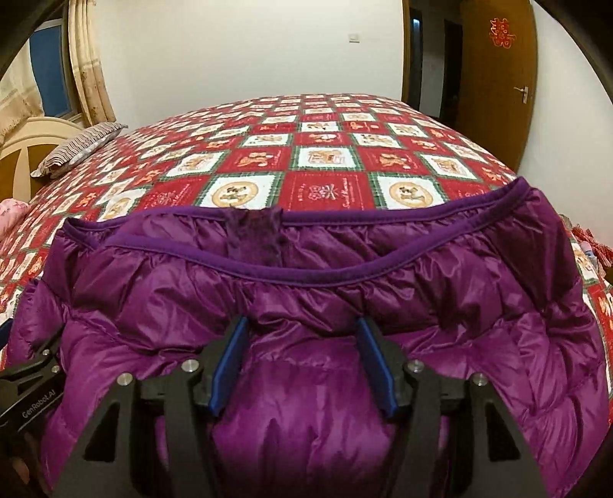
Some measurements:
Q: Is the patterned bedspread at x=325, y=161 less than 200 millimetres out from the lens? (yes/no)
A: no
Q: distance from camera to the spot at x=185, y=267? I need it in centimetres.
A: 11.0 centimetres
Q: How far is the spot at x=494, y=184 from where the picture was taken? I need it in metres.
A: 0.248 metres
